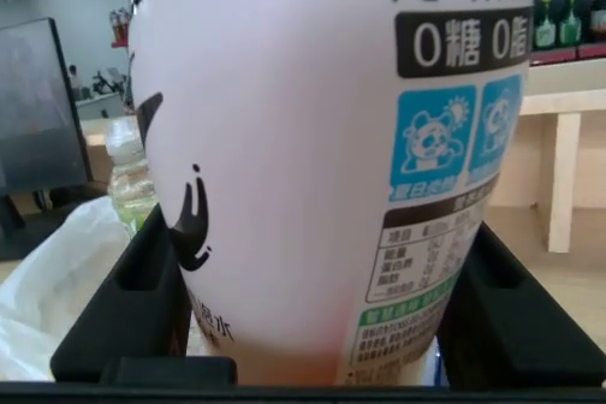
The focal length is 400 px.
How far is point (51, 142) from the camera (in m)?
0.68
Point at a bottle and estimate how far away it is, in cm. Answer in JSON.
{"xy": [303, 164], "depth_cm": 5.6}
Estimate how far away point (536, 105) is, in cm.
37.7
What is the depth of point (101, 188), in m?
0.87
